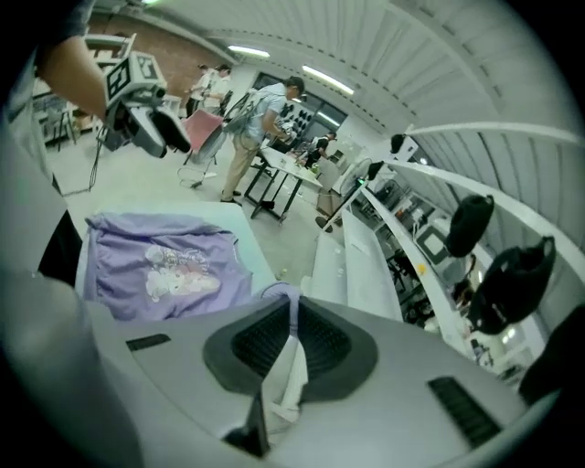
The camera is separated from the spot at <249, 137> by 1.07 m.
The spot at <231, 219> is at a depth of 0.57 m.
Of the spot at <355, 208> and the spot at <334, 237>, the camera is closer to the spot at <334, 237>.
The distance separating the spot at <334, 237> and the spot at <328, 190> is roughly 2.35 m.
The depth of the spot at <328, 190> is 4.33 m.
